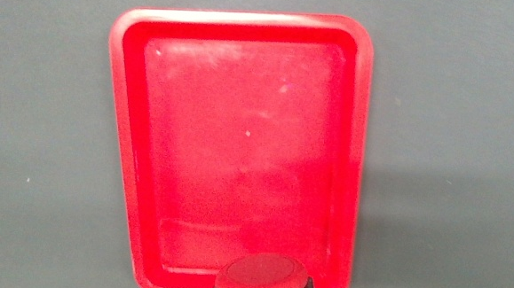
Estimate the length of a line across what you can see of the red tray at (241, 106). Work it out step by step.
True size ≈ 26.8 cm
Opposite edges: (120, 153), (361, 160)
Size in the image = sqrt((361 - 120)^2 + (160 - 153)^2) = 241 px
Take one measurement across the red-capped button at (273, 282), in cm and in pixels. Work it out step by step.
True size ≈ 3.8 cm
Opposite edges: (216, 282), (305, 282)
Size in the image = 305 - 216 = 89 px
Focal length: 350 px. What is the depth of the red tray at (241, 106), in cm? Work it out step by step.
Distance from the camera = focal length * true size / size in the image = 350 * 26.8 / 241 = 38.9 cm
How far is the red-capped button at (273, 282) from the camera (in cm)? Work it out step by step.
Distance from the camera = focal length * true size / size in the image = 350 * 3.8 / 89 = 14.9 cm
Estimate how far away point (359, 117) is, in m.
0.366
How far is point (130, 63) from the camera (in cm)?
36.0
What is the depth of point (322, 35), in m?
0.351
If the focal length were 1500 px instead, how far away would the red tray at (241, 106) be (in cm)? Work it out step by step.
Distance from the camera = focal length * true size / size in the image = 1500 * 26.8 / 241 = 166.8 cm
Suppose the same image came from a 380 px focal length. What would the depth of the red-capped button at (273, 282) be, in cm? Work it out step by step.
Distance from the camera = focal length * true size / size in the image = 380 * 3.8 / 89 = 16.2 cm
